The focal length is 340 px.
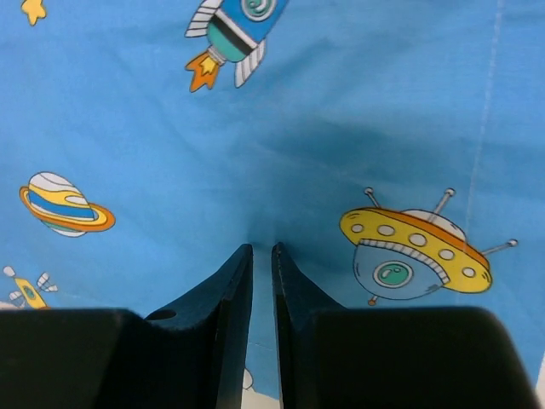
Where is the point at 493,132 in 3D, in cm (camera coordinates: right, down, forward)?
(6.9, -2.3, 10.5)

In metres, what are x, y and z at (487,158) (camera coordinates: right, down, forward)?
(0.069, -0.016, 0.107)

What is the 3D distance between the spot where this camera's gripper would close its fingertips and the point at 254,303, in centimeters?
3.1

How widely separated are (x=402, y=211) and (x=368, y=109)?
39mm

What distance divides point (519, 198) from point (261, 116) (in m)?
0.094

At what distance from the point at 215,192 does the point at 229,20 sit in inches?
2.75

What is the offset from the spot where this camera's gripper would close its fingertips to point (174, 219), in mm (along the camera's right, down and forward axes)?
(-44, -13, 19)

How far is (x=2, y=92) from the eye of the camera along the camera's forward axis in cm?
17.5

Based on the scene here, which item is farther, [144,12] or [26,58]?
[26,58]

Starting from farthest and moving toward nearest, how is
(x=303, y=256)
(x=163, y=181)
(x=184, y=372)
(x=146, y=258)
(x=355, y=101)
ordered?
(x=146, y=258) > (x=163, y=181) > (x=303, y=256) > (x=355, y=101) > (x=184, y=372)

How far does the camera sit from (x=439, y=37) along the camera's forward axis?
10.3cm

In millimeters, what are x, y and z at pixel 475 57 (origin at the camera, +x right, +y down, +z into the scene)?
(61, -45, 101)

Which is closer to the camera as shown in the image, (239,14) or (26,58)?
(239,14)

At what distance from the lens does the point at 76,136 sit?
0.171 metres

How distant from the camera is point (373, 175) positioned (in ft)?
0.403

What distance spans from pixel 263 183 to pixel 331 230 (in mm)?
34

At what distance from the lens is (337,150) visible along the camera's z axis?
0.125m

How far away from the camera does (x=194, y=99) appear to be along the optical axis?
14.4 centimetres

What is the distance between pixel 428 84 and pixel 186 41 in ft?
0.310

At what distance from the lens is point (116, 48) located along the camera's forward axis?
0.477 feet

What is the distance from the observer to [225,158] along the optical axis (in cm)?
14.6

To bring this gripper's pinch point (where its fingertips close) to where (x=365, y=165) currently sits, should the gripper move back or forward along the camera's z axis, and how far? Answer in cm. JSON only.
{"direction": "back", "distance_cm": 2.6}

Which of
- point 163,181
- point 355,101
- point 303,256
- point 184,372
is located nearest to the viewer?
point 184,372

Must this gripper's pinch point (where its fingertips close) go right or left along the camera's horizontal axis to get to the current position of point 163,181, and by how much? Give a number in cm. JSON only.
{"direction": "left", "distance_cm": 4.9}

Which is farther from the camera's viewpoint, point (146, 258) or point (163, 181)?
point (146, 258)

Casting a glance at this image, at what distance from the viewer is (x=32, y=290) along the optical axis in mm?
245

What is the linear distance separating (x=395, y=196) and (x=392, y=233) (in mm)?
14
